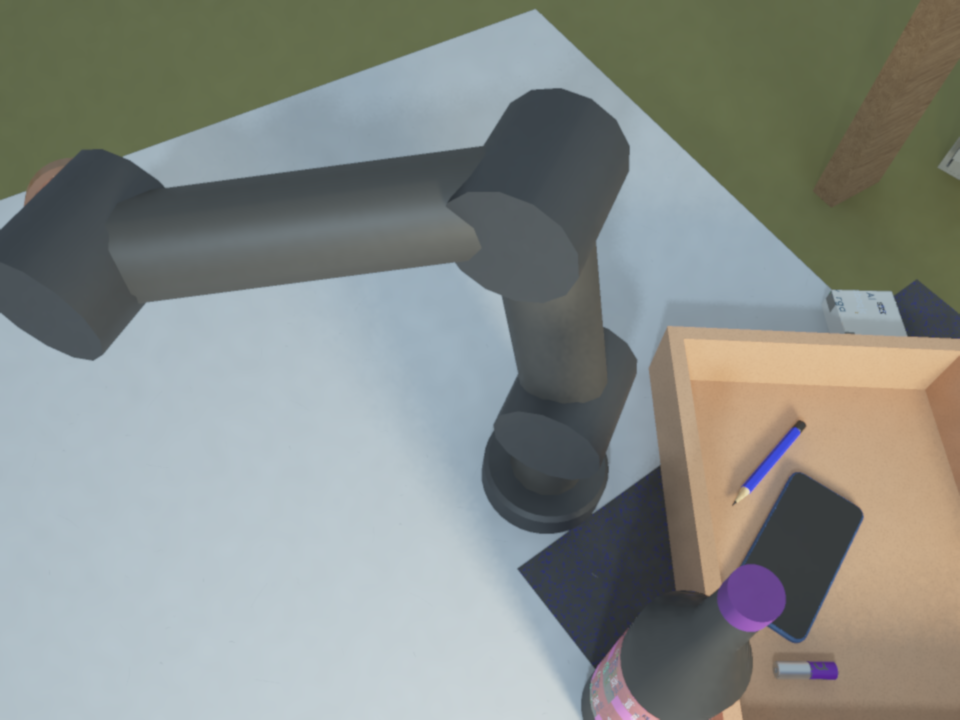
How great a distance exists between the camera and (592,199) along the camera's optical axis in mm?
477

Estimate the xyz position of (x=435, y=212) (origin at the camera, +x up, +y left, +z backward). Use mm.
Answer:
(83, 25, -478)

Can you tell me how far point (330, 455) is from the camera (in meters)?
0.79

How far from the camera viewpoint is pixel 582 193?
469mm

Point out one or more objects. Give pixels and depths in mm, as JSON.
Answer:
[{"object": "pencil", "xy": [770, 460], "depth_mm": 806}, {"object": "bottle", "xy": [686, 652], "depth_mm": 490}]

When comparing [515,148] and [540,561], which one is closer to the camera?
[515,148]

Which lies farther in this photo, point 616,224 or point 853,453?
point 616,224

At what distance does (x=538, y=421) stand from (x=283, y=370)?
321 millimetres

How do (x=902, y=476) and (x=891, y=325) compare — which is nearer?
(x=902, y=476)

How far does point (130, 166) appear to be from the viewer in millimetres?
500

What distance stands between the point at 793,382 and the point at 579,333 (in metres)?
0.39

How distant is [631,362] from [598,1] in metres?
2.29

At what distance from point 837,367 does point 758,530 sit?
0.19 meters

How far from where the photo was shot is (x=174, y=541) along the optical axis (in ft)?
2.41

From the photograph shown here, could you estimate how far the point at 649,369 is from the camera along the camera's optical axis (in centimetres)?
86.3

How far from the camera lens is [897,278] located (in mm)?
2123

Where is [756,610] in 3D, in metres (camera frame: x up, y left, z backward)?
(-0.126, -0.140, -0.430)

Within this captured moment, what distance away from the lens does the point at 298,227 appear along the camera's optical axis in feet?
1.57
